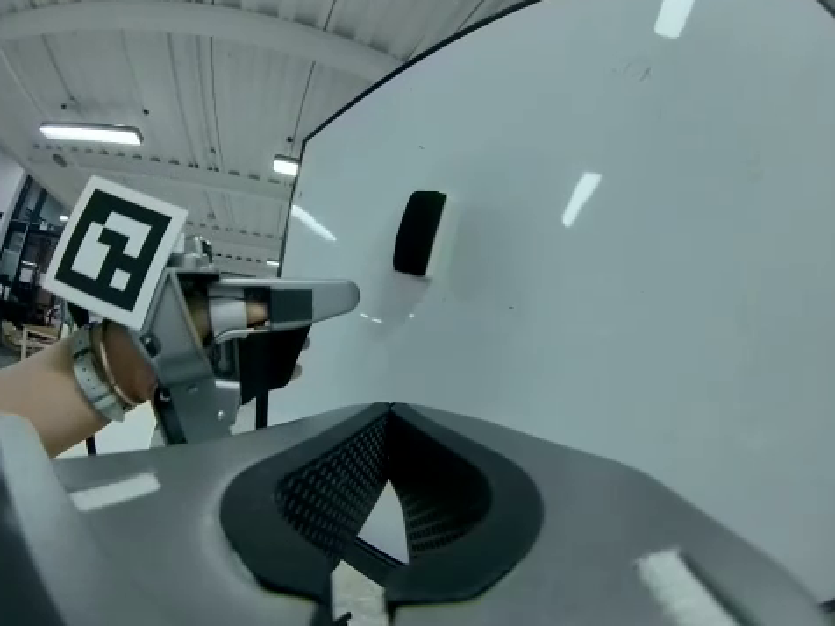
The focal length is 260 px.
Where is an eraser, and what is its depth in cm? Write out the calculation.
Position in the image: (418, 234)
Endpoints: (415, 276), (437, 191)
Size in pixels = sqrt((437 - 415)^2 + (276 - 191)^2) = 88 px
Real size ≈ 11.0 cm
Depth = focal length * real size / size in pixels = 260 * 11.0 / 88 = 32.5 cm
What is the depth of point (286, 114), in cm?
185.0
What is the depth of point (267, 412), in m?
0.513
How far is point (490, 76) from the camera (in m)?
0.325
